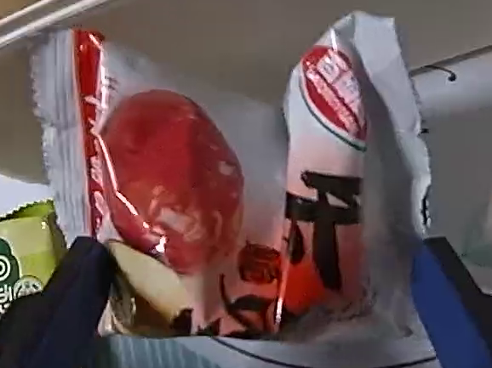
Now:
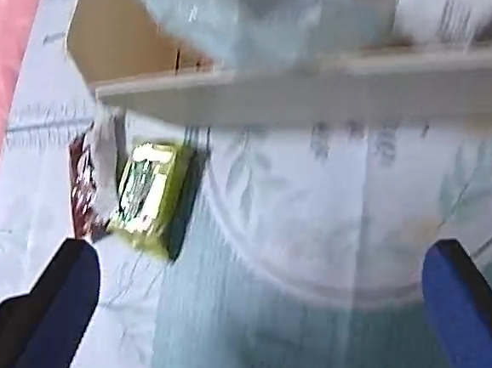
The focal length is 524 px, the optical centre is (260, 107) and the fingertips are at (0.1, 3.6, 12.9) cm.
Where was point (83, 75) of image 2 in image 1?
out of view
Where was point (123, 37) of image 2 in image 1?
out of view
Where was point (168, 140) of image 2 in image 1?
[26, 208]
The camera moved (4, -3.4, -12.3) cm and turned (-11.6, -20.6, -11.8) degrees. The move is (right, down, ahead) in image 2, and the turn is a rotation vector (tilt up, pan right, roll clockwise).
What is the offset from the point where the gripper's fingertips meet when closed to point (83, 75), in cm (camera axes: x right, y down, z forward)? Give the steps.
In image 1: out of view, so can't triangulate
Estimated depth ≈ 27.9 cm
Right of the camera ≈ -9.8 cm
Down from the camera ≈ -1.8 cm
Offset = (right, down, depth) - fingertips = (-9.8, -1.8, 27.9) - (0.1, 3.6, 12.9) = (-9.9, -5.4, 15.0) cm
Between the fingers? no
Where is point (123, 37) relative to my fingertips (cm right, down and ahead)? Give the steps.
In image 1: out of view, so can't triangulate
Estimated depth ≈ 30.5 cm
Right of the camera ≈ -8.3 cm
Down from the camera ≈ -4.2 cm
Offset = (right, down, depth) - fingertips = (-8.3, -4.2, 30.5) - (0.1, 3.6, 12.9) = (-8.4, -7.8, 17.6) cm
Between the fingers? no
